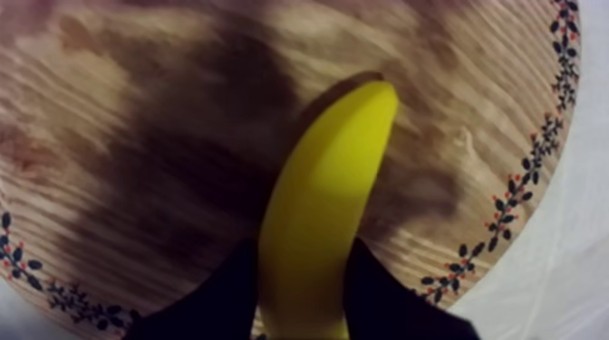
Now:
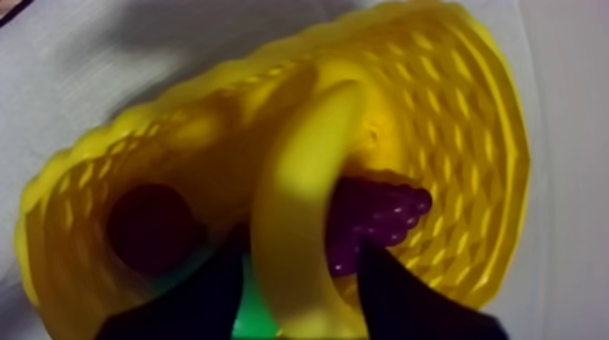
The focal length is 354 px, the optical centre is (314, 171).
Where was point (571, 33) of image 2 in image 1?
out of view
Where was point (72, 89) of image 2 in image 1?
out of view
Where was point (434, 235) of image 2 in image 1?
out of view
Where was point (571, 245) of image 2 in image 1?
out of view
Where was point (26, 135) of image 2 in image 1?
out of view
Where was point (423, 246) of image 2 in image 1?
out of view
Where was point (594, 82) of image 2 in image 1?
out of view
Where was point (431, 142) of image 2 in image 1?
out of view
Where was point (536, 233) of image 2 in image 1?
out of view
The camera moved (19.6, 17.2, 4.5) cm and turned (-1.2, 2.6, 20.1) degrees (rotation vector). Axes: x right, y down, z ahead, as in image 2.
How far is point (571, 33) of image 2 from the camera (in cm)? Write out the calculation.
In image 1: out of view, so can't triangulate
Estimated depth ≈ 24.2 cm
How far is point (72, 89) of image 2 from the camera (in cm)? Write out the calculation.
In image 1: out of view, so can't triangulate
Estimated depth ≈ 15.6 cm
